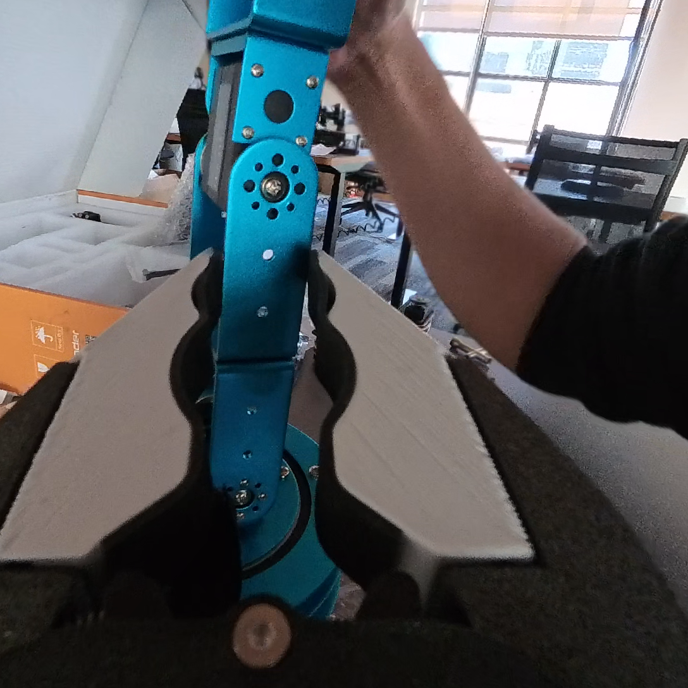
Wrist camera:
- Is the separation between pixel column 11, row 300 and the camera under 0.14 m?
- Nope
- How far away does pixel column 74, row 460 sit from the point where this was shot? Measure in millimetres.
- 71 mm
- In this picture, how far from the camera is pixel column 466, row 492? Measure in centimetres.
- 7.6 cm
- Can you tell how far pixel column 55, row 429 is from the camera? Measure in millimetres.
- 75 mm
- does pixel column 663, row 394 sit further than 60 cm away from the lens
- Nope
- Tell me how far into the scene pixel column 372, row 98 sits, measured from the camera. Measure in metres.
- 0.302 m
